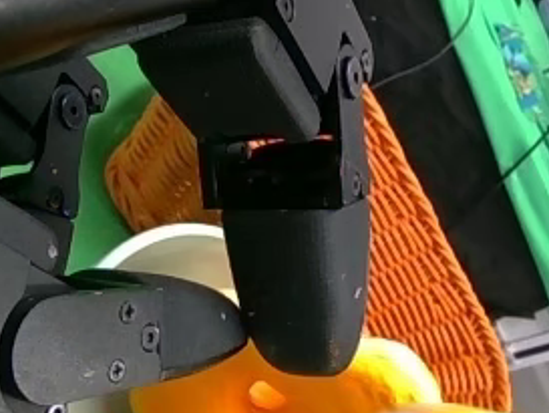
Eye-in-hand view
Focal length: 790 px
- The spot at pixel (409, 146) to the spot at pixel (535, 103), how far? Measure in millimetres.
- 182 mm
- how far away is the spot at pixel (529, 268) from the spot at pixel (539, 119)
Measure in millimetres.
- 193 mm
- camera to the spot at pixel (539, 119) longer than camera to the spot at pixel (103, 198)? (yes/no)
- yes
- How far back from the lens is the spot at pixel (397, 29)? Measure in millimetres.
- 945 mm
- Compute the depth of the spot at pixel (485, 218) in camera coordinates. Measure in millimetres.
- 1009 mm
